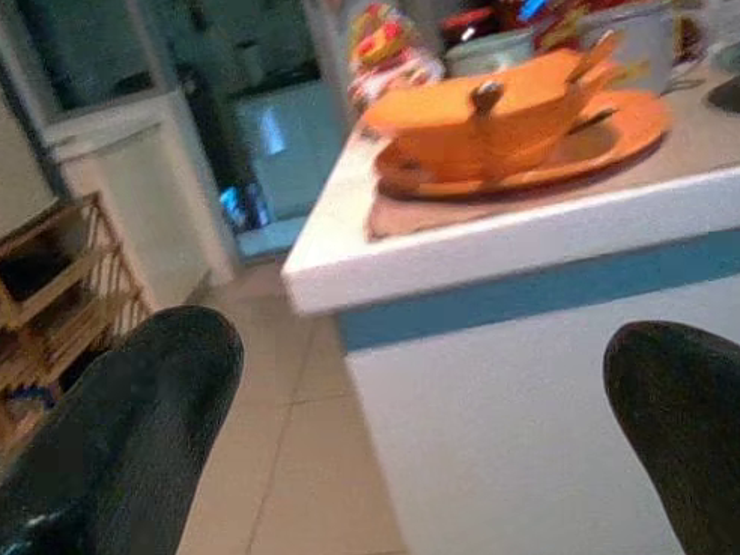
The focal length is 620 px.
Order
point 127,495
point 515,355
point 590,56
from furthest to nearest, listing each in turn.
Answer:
1. point 515,355
2. point 590,56
3. point 127,495

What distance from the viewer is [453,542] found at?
0.508m

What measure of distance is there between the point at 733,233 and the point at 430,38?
496mm

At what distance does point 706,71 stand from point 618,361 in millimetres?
615

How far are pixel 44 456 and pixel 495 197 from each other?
36.7 centimetres

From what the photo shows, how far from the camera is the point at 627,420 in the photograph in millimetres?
98

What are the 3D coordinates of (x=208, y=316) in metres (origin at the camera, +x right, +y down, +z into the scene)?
(-0.025, 0.006, 0.094)

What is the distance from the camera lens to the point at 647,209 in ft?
1.172

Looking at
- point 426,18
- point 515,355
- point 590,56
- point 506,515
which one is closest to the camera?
point 590,56

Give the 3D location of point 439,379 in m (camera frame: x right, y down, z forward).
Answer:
(0.051, 0.074, 0.440)

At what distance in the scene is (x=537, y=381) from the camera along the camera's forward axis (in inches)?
17.18

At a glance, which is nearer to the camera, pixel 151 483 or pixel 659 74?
pixel 151 483

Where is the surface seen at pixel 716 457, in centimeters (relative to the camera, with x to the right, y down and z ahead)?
(4.3, 2.2, 7.5)

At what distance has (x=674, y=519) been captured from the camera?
0.087 metres

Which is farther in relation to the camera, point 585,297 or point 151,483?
point 585,297

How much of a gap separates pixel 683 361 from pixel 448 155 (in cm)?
33.5

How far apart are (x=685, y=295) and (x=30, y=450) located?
1.359ft

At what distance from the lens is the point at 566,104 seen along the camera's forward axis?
379mm

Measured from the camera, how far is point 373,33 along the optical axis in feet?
2.213

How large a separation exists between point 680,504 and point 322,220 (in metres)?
0.388

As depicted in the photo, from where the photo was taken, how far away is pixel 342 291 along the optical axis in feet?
1.267

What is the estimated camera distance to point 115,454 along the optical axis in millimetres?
63

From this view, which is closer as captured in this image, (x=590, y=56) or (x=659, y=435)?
(x=659, y=435)
